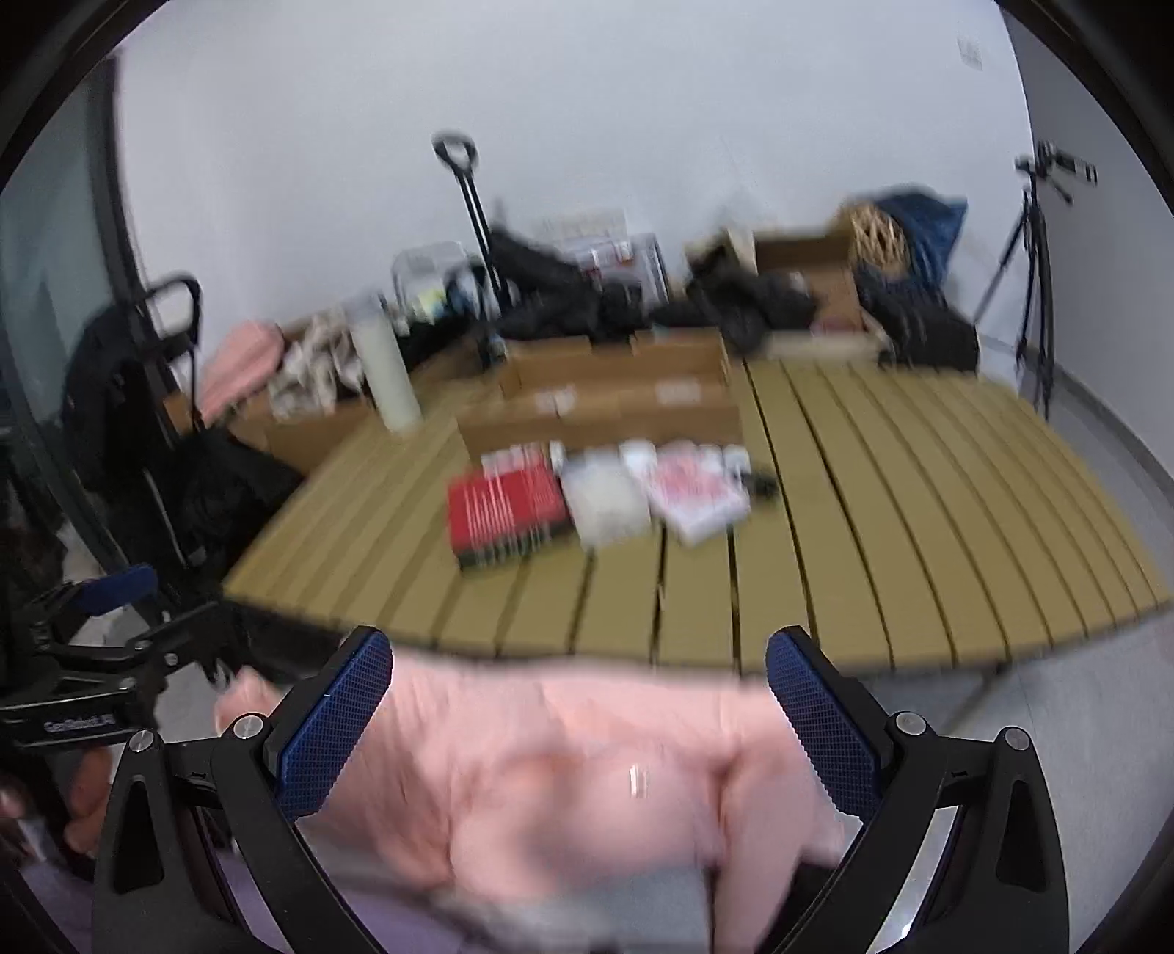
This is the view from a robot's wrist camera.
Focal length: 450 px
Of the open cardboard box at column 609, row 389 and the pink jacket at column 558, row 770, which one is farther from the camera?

The open cardboard box.

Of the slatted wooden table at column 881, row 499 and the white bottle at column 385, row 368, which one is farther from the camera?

The white bottle.

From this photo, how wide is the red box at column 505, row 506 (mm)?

109 mm.

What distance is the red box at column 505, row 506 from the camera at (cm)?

40.0 cm.

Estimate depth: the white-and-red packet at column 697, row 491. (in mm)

397 mm.

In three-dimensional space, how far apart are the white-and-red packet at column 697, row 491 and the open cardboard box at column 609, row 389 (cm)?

28.4 cm.

